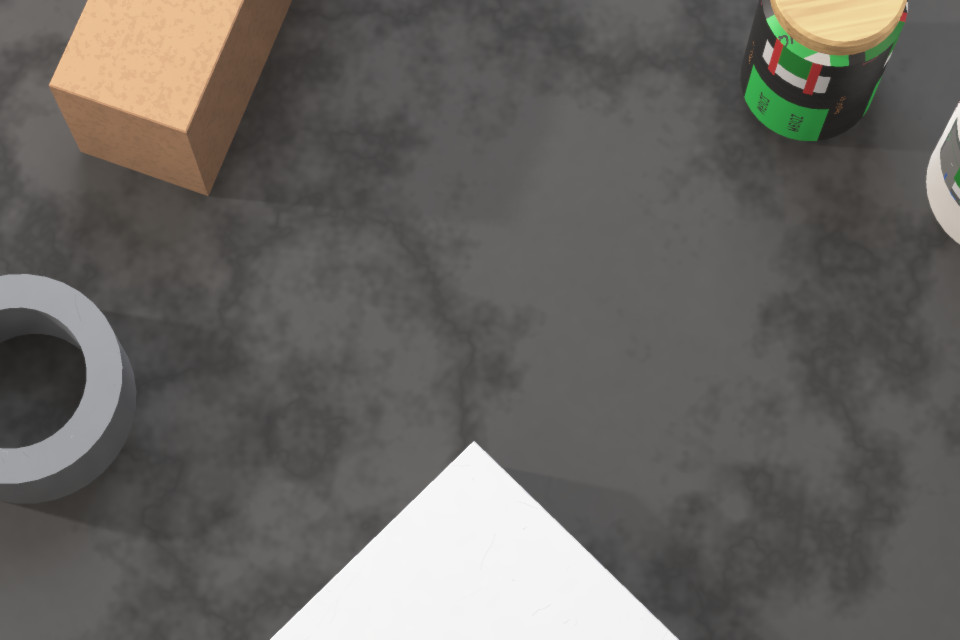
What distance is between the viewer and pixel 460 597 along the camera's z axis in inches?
44.17

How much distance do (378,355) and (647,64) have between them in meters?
0.227

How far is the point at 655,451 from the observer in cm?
119.1

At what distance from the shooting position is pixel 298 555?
1175 mm

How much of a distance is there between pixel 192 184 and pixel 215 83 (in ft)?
0.256

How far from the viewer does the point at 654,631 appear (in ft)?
3.663

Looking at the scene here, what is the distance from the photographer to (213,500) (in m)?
1.184

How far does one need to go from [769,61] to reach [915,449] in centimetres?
22.1

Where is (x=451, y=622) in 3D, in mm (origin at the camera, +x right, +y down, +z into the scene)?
(-14, 152, 1118)

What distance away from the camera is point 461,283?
47.99 inches

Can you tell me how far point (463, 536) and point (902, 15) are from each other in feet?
1.145

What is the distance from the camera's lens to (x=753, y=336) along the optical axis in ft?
3.968

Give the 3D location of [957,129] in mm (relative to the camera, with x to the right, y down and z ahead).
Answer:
(247, -99, 1152)

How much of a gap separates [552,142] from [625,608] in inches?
10.84

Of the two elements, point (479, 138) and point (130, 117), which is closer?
point (130, 117)

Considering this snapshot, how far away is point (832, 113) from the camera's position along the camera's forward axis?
1.199 meters

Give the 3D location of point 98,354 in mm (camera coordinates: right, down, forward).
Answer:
(-198, 18, 1158)

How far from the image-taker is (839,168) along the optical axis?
123.8 centimetres

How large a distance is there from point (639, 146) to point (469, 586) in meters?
0.276
